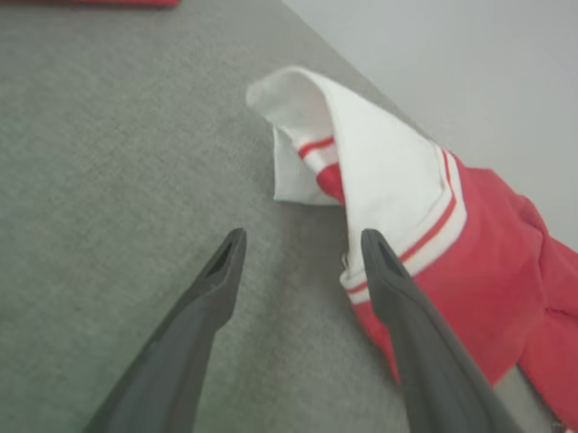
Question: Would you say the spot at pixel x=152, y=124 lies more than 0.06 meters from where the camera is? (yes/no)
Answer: Yes.

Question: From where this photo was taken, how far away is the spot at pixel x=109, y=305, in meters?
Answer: 0.104

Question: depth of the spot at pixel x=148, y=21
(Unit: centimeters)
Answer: 17.6

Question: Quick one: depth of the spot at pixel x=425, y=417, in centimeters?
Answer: 6.0

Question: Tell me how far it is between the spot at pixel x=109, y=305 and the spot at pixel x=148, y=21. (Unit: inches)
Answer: 6.5

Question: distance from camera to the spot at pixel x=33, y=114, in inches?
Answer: 4.7

